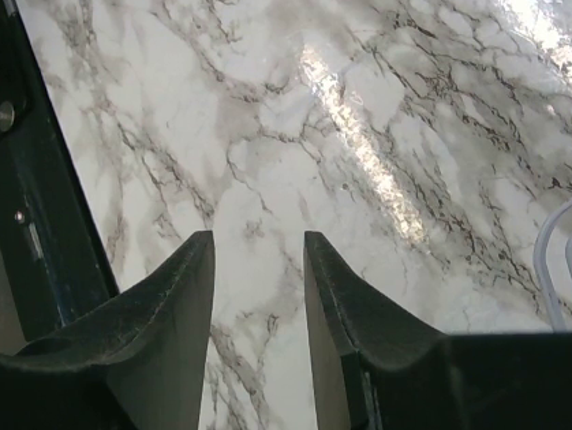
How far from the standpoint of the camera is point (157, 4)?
1.336ft

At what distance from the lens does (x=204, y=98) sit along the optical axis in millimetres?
382

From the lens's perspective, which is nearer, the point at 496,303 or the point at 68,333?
the point at 68,333

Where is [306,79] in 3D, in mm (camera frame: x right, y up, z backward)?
(13, 86, -335)

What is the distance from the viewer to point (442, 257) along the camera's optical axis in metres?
0.290

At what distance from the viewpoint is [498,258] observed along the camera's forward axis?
0.274m

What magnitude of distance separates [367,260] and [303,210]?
0.052 meters

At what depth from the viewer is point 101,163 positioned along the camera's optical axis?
44.5 centimetres

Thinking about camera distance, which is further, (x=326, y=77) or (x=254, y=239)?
(x=254, y=239)

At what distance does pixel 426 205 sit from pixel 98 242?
0.282m

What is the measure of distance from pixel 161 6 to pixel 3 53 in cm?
21.4

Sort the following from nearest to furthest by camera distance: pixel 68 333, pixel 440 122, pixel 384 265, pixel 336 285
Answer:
pixel 68 333, pixel 336 285, pixel 440 122, pixel 384 265

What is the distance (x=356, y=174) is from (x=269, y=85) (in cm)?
8.8

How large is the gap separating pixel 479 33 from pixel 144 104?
0.842ft

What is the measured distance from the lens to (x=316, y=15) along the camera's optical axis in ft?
1.082

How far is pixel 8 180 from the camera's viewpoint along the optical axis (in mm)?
519

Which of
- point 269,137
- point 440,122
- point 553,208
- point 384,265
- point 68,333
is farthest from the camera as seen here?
point 269,137

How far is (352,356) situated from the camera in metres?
0.067

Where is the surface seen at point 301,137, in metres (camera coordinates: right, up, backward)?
(0.009, 0.049, -0.337)

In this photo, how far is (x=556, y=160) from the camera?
0.259 meters

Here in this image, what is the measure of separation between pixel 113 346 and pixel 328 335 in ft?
0.103

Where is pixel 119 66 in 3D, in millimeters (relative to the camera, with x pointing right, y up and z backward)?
(-138, 123, -432)

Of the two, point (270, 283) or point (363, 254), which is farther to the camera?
point (270, 283)
